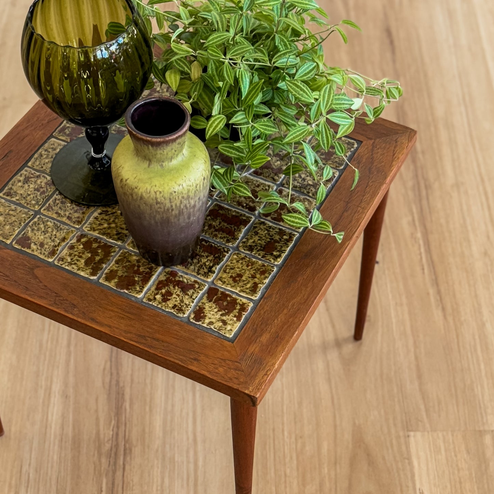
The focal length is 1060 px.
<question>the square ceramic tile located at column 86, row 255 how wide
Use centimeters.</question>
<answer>4.6 cm.</answer>
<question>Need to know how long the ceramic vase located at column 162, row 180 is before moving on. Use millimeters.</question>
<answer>159 mm.</answer>
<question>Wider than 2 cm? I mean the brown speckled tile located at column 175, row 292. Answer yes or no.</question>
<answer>Yes.</answer>
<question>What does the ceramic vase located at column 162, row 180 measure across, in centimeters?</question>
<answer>9.0 cm.</answer>
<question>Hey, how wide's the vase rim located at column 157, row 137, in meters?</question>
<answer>0.059 m.</answer>
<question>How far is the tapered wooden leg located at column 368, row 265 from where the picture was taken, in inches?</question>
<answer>54.3 in.</answer>
